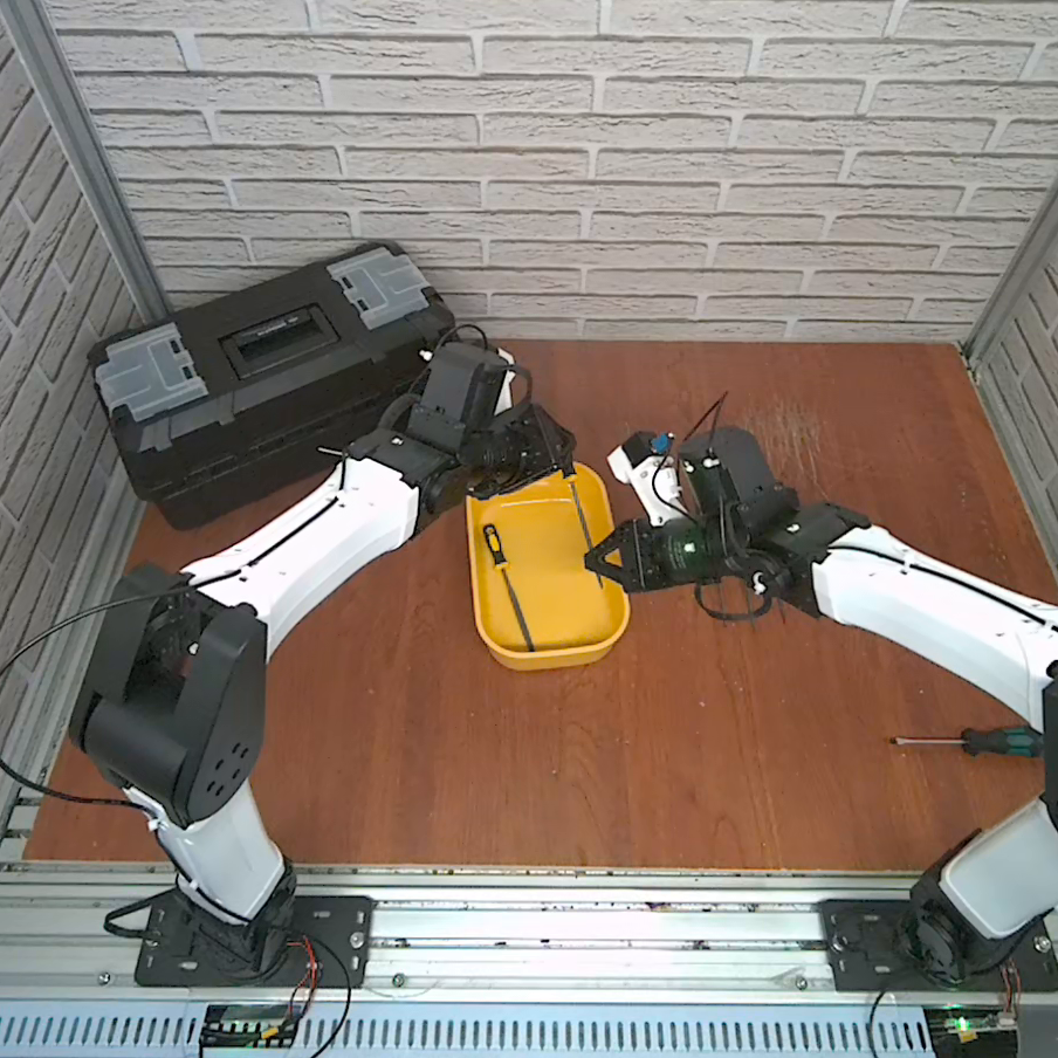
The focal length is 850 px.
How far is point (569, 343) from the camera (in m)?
1.240
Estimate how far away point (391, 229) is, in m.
1.129
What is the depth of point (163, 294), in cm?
119.8
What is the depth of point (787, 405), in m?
1.163
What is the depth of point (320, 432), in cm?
100.0
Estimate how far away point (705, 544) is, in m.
0.736
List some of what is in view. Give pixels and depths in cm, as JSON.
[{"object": "black plastic toolbox", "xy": [247, 403], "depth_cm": 94.1}]
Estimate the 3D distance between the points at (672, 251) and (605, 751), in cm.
64.8
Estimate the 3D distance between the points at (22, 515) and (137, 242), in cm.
39.3
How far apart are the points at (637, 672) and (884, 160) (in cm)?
68.8
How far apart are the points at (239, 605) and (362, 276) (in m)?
0.638
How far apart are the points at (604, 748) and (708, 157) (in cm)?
70.0
